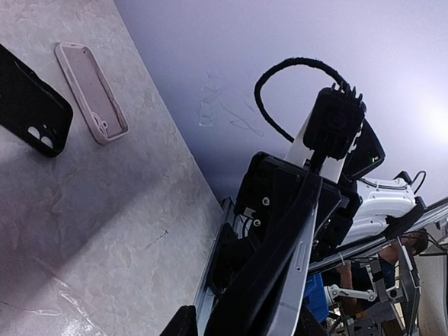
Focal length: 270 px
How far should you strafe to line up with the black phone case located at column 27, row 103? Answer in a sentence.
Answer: The arm's lateral step to align the jaws with the black phone case located at column 27, row 103 is 20.4 centimeters left.
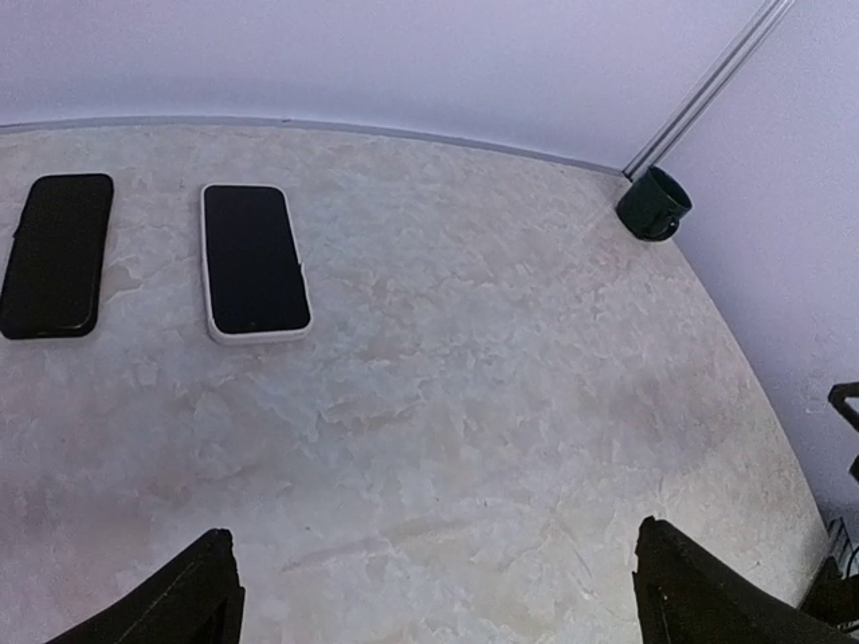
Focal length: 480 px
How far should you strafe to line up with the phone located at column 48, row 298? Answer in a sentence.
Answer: The arm's lateral step to align the jaws with the phone located at column 48, row 298 is 25.5 centimeters left.
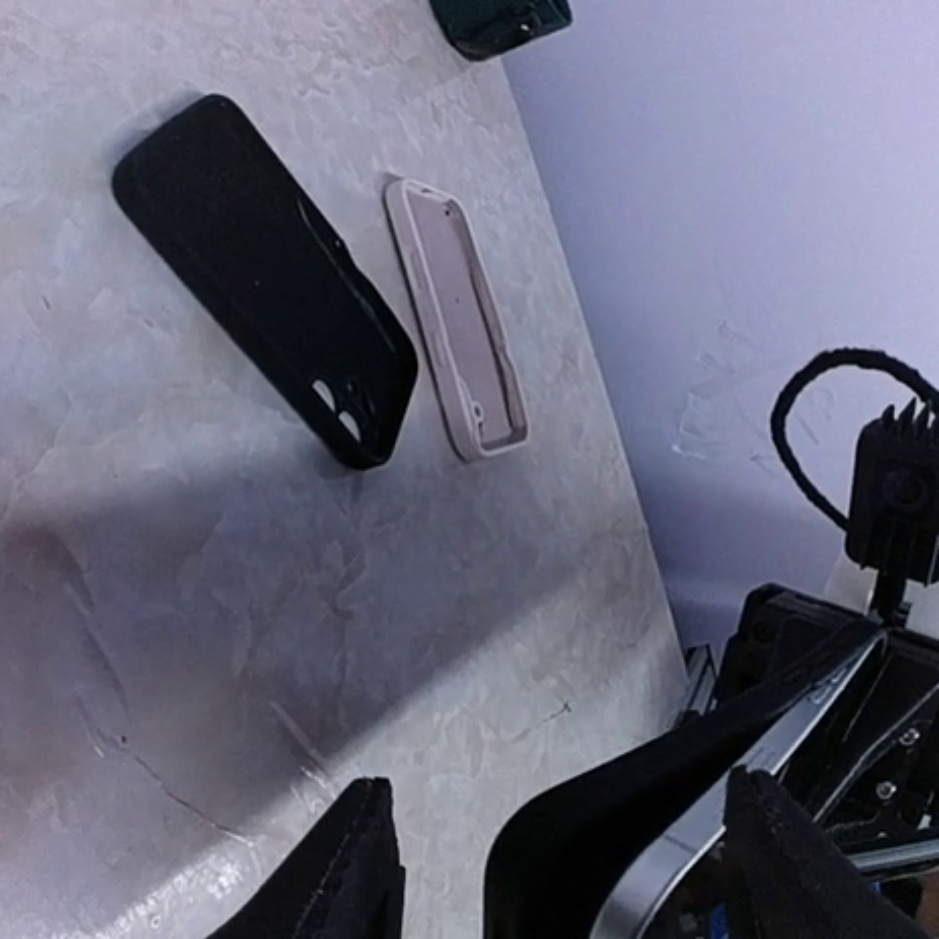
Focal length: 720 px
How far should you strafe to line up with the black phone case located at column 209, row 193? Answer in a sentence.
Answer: The arm's lateral step to align the jaws with the black phone case located at column 209, row 193 is 11.9 centimeters left.
